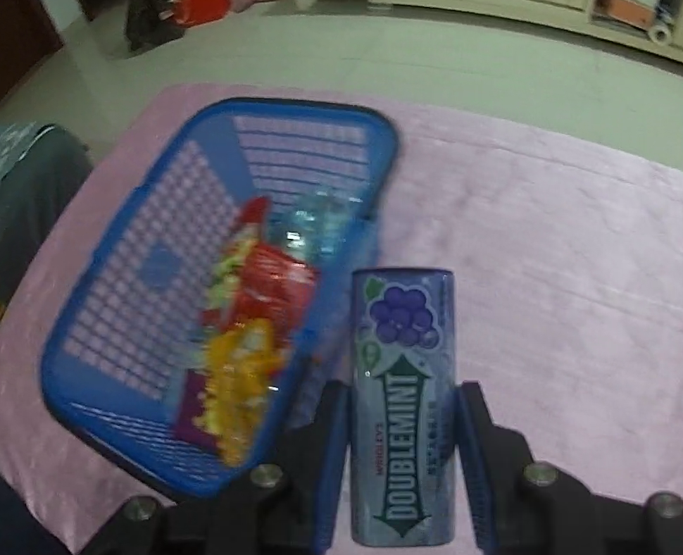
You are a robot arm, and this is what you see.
z offset pixel <424, 175> from pixel <299, 181> ... 5.8 centimetres
the purple Doublemint gum box at <403, 368> depth (from camera) ... 10.8 centimetres
camera proximity pixel <363, 46> vs pixel <562, 335> ... pixel <562, 335>
the purple Doublemint gum box at <403, 368> ↔ pixel <302, 257> distance ... 19.8 centimetres
pixel <562, 335> to pixel <299, 181> dist ... 24.7 centimetres
